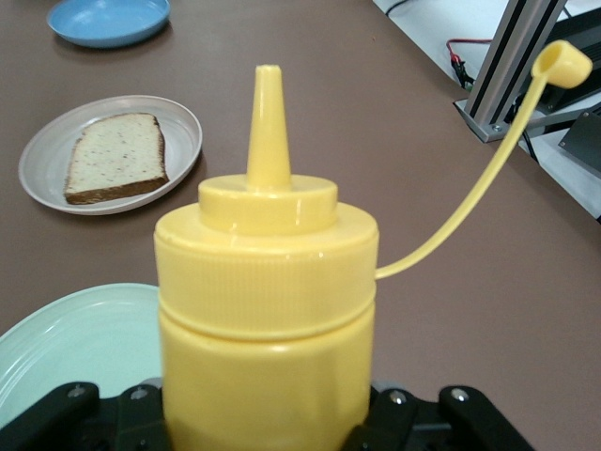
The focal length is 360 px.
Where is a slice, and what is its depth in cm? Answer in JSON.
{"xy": [117, 156], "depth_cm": 41.5}
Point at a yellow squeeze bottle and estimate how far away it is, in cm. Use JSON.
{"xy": [269, 283], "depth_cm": 7.5}
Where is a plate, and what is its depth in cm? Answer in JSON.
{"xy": [37, 160], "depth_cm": 40.6}
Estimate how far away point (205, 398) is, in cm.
8.5
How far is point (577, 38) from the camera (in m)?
0.519
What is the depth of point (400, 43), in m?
0.617
